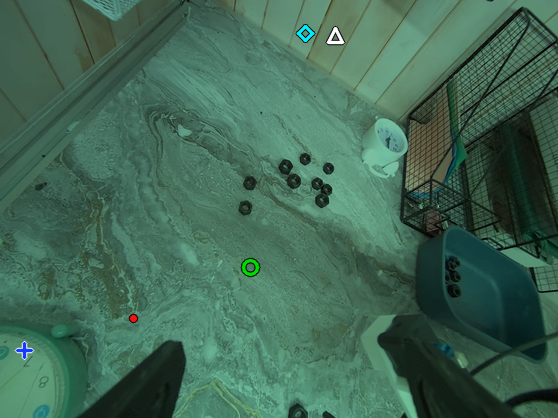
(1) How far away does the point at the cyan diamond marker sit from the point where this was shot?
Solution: Estimated at 52.4 cm.
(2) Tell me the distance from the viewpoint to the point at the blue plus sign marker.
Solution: Approximately 20.7 cm.
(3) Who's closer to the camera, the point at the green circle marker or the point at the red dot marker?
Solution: It looks like the point at the red dot marker is nearer.
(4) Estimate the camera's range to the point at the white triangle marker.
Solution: Maybe 50.7 cm.
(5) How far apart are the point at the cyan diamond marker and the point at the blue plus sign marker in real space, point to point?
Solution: 63.2 cm or so.
